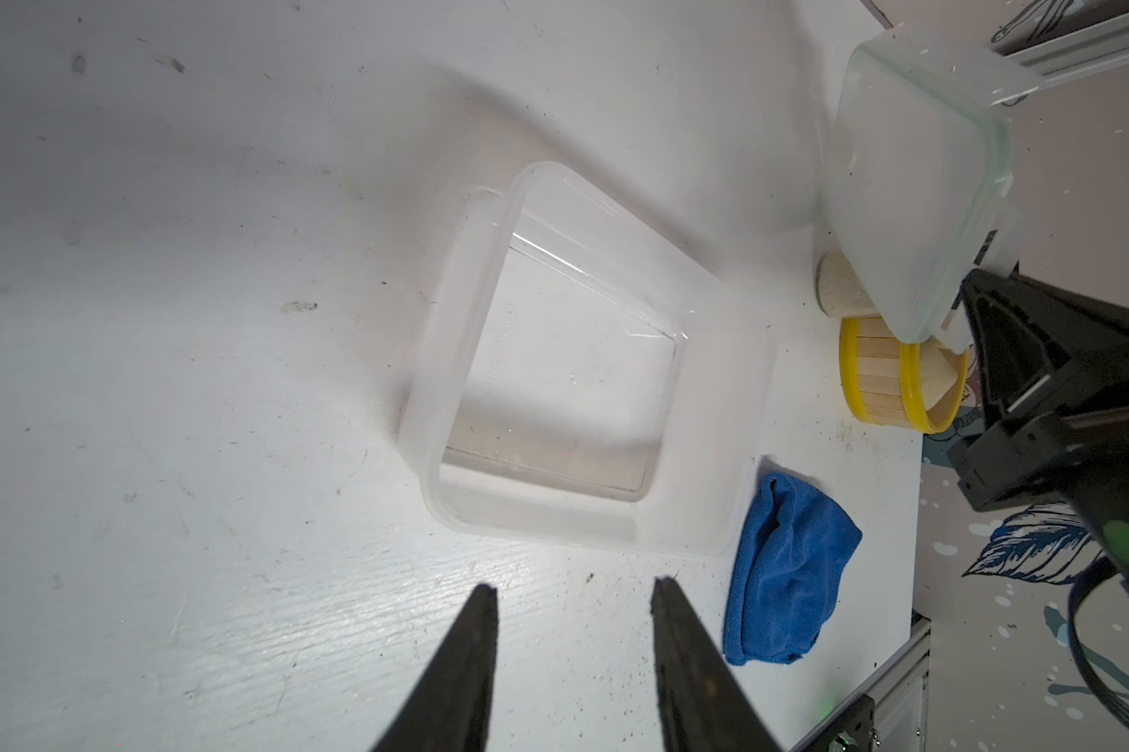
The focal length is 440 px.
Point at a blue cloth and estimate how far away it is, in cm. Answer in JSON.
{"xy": [798, 540], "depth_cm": 38.5}
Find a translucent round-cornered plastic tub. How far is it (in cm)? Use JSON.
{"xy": [597, 363], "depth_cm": 27.2}
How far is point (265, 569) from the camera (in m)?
0.179
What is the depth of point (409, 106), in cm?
20.4
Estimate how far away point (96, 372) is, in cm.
14.9
